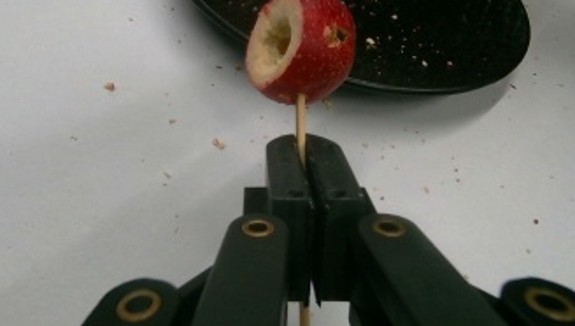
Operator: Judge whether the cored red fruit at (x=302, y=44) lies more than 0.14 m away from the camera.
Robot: no
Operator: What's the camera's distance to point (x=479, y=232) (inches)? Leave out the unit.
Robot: 6.2
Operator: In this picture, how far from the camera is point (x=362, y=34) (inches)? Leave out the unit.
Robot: 7.9
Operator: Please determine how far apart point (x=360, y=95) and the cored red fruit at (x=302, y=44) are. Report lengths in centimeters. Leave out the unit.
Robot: 11.2
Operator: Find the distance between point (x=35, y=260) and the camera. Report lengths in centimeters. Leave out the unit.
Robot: 11.4
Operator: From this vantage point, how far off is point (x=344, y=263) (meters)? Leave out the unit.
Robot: 0.079
